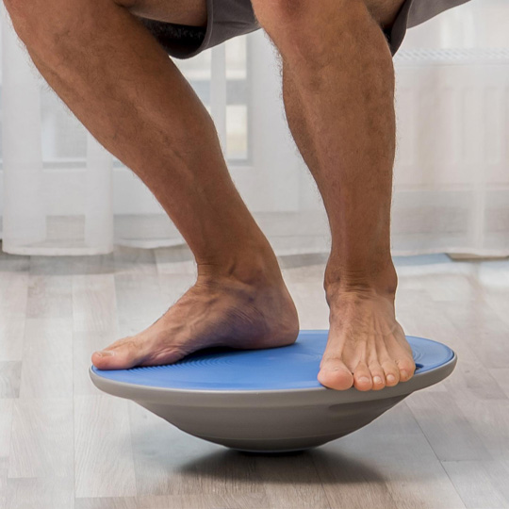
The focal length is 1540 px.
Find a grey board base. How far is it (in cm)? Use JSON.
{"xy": [270, 410], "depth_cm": 168.9}
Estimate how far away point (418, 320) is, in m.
2.462
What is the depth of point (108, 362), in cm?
178.5
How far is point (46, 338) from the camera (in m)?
2.340
